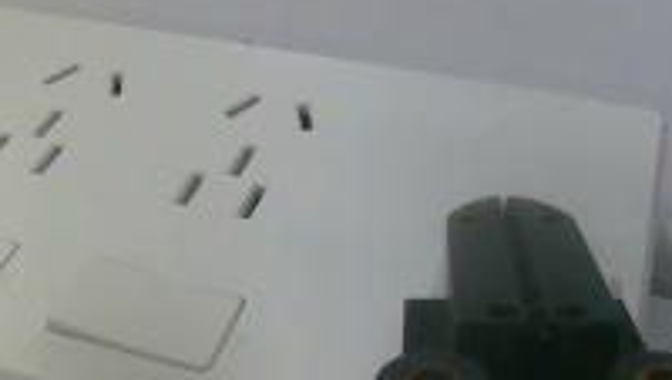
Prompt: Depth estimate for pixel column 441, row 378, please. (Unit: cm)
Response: 7.2 centimeters.

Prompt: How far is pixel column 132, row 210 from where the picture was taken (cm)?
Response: Depth: 13.9 centimeters.

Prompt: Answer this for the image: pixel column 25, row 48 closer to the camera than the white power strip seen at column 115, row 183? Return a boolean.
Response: false

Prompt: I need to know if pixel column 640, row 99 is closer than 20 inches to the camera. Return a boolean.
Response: true

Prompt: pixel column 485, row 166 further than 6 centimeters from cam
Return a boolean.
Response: true

